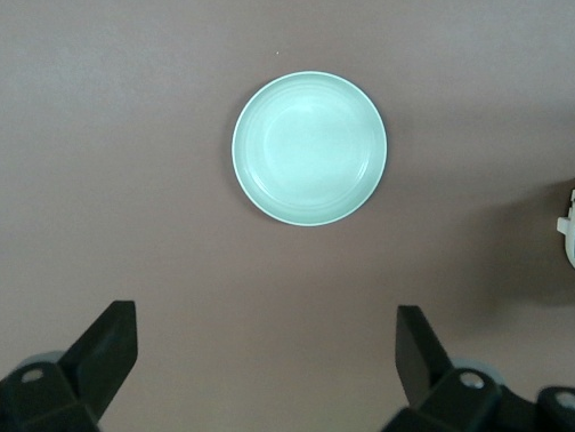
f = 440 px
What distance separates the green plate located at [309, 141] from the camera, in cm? About 54.9 cm.
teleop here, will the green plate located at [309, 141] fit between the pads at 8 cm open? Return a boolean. false
